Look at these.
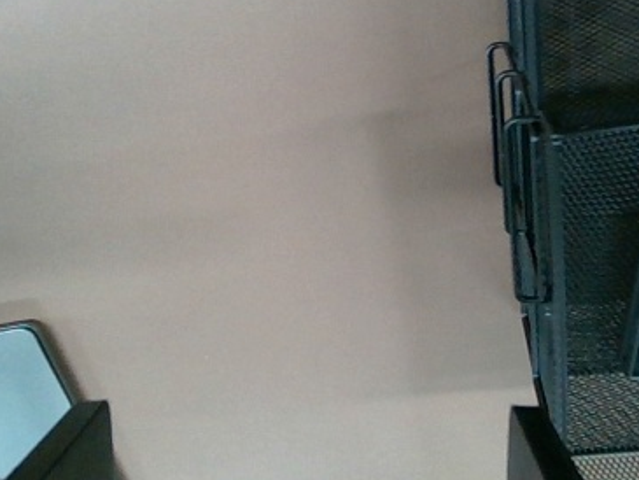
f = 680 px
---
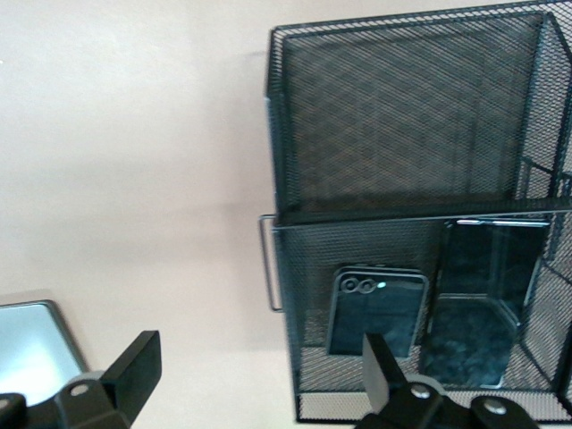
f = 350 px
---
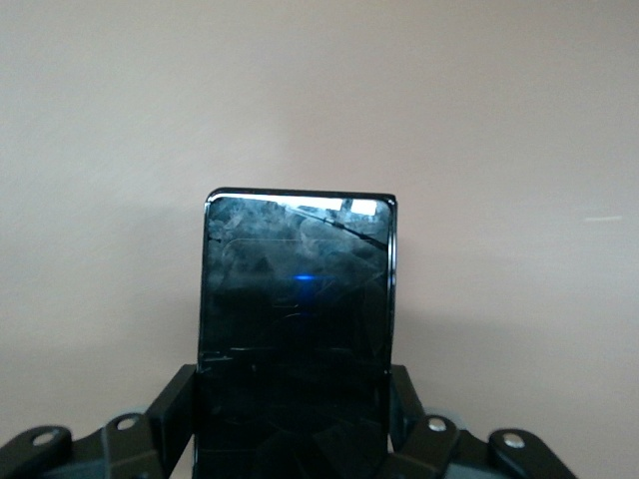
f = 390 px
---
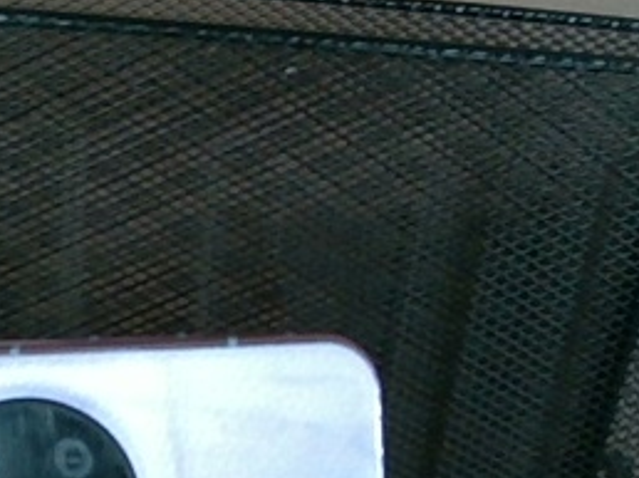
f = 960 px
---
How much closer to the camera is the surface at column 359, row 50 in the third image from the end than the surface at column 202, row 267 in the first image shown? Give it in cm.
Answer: 14.3 centimeters
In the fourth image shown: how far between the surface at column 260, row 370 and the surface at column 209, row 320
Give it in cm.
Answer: Around 13.4 centimeters
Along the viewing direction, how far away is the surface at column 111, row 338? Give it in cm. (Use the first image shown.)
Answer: Around 51.5 centimeters
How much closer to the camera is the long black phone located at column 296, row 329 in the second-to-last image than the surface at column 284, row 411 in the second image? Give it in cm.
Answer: 37.5 centimeters
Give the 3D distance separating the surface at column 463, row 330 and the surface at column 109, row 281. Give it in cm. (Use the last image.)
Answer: Around 10.5 centimeters
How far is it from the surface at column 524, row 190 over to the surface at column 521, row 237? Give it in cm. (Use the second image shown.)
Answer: Around 14.2 centimeters
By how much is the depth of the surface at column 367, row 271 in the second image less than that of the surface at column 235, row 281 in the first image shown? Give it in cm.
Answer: 21.1 centimeters
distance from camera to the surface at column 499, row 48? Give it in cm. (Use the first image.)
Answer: Around 37.9 centimeters
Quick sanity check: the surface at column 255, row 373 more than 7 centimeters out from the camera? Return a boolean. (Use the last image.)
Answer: True
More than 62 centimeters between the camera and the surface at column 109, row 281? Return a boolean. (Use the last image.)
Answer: False
